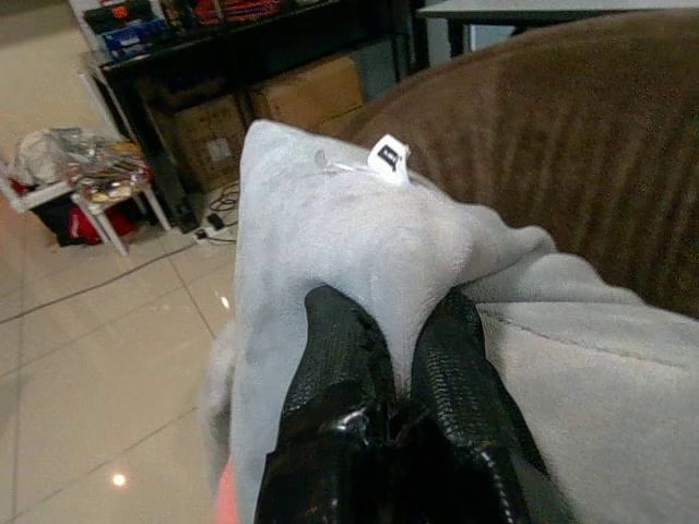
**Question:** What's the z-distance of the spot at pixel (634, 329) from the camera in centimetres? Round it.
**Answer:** 10

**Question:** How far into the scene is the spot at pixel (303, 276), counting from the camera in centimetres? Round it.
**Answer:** 10

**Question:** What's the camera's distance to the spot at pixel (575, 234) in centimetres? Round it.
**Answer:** 61

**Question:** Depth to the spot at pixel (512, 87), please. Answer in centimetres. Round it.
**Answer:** 65

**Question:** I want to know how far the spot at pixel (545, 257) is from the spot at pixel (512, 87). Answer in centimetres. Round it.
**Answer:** 60

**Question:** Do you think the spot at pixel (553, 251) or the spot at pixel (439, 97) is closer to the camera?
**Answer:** spot at pixel (553, 251)

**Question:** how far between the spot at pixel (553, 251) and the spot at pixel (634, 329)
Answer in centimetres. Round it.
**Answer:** 5

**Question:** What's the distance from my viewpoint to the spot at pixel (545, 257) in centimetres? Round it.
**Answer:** 13

